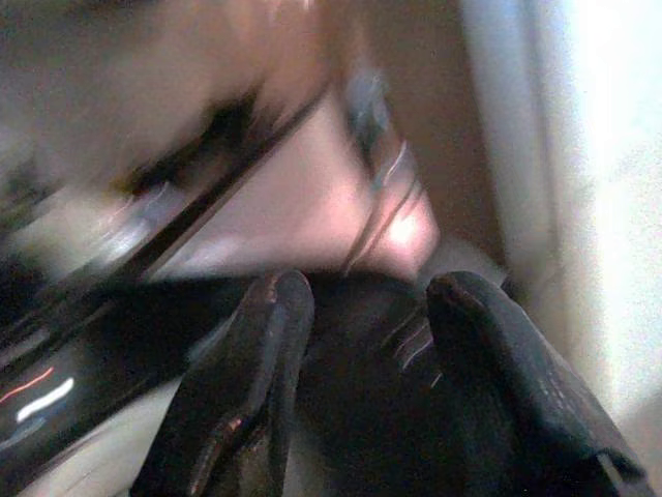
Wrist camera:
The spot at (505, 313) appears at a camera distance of 7.3 centimetres.
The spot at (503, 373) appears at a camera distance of 6.5 centimetres.
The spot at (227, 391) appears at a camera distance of 6.3 centimetres.
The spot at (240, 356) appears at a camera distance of 6.7 centimetres.
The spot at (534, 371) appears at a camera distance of 6.3 centimetres.
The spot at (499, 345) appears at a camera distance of 6.8 centimetres.
